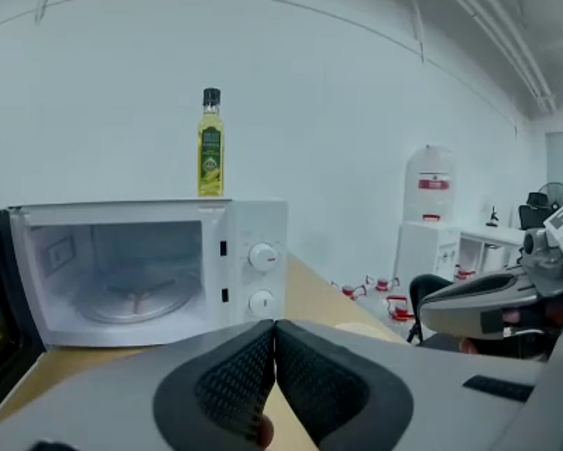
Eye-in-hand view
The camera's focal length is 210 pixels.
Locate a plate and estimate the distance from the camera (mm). (x=135, y=305), 334 mm
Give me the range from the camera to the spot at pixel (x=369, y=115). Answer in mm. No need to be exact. Approximately 1147 mm.
